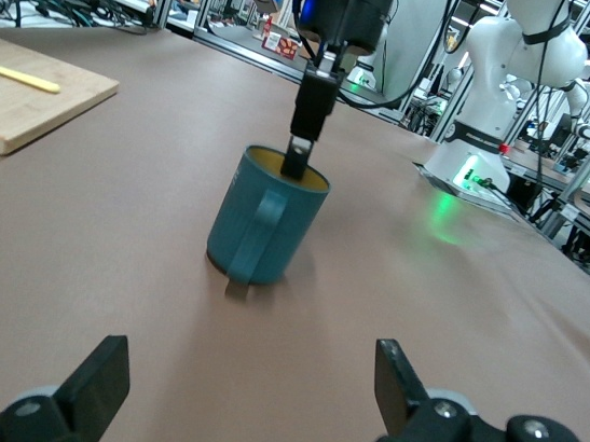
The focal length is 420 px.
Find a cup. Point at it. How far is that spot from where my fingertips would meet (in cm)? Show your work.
Where the fingertips would meet: at (253, 345), depth ≈ 16.4 cm
Cup: at (266, 217), depth ≈ 31.1 cm
Forward = object depth - fingertip depth = 31.1 - 16.4 = 14.7 cm
Right of the fingertips ≈ 0.1 cm
Down from the fingertips ≈ -4.0 cm
Total distance = √(forward² + right² + down²) = √(14.7² + 0.1² + (-4.0)²) = 15.2 cm
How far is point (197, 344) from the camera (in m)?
0.273
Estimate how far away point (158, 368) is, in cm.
24.5
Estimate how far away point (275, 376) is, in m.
0.273
